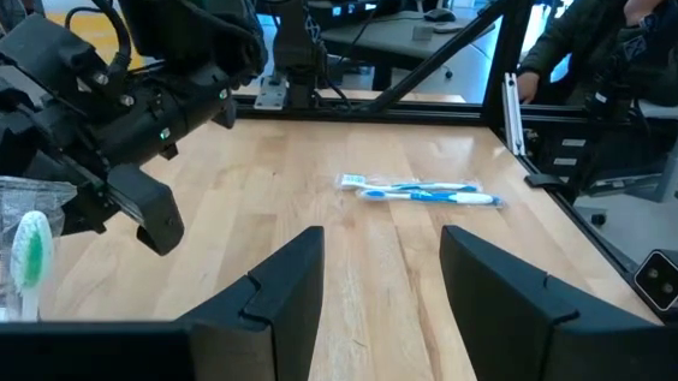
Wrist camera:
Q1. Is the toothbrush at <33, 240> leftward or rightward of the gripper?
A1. left

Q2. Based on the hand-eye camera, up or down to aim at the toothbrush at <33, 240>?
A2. down

